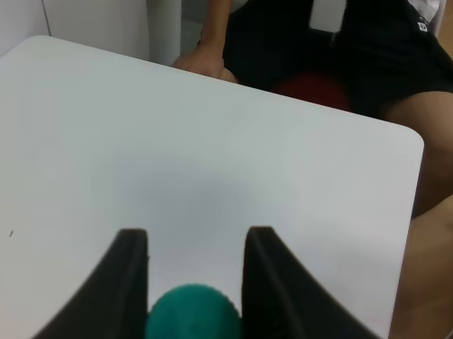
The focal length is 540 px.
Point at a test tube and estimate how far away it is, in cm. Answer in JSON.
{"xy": [193, 319], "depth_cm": 11.4}
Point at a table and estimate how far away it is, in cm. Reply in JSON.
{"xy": [160, 159], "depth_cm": 62.3}
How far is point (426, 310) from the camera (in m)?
1.219
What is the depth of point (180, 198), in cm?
57.6
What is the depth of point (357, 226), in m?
0.549
